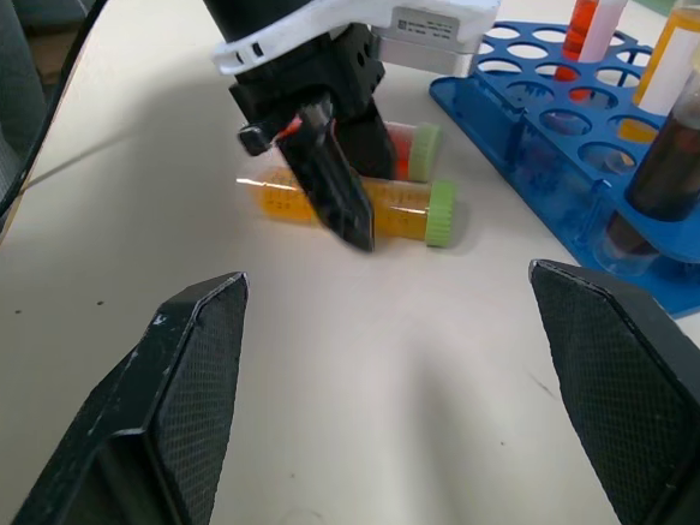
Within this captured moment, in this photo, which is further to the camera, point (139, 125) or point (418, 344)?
point (139, 125)

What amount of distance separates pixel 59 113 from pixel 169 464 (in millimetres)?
350

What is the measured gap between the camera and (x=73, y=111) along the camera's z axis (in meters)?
0.330

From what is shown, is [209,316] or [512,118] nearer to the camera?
[209,316]

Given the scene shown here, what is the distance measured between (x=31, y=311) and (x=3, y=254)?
1.97 inches

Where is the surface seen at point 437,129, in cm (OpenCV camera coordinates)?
(5.2, -7.9, 28.0)

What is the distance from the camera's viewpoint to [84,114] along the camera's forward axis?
0.326 metres

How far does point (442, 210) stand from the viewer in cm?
23.3

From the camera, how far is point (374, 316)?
208 mm

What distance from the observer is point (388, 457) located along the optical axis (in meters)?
0.164

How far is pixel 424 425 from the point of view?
0.567 feet

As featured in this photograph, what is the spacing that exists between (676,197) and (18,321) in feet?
0.956

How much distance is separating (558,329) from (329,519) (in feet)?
0.332

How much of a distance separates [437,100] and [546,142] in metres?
0.117

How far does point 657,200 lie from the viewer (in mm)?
208

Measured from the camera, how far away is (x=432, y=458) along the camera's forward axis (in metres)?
0.164

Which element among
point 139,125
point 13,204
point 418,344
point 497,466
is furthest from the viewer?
point 139,125

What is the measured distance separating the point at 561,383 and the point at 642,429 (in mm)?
24

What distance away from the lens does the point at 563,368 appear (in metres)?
0.089

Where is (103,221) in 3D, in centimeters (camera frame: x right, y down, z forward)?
(-13.2, -2.2, 25.1)

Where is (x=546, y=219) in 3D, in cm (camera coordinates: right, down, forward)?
(10.7, -2.3, 25.7)

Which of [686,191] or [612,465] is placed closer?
[612,465]

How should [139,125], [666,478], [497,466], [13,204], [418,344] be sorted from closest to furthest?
[666,478] → [497,466] → [418,344] → [13,204] → [139,125]
